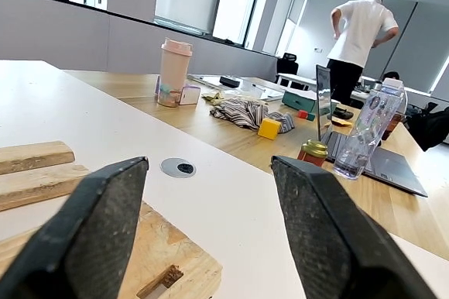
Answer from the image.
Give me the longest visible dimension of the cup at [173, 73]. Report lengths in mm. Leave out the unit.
184
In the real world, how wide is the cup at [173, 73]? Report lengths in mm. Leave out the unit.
74
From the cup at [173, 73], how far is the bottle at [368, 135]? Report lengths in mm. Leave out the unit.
515
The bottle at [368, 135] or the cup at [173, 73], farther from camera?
cup
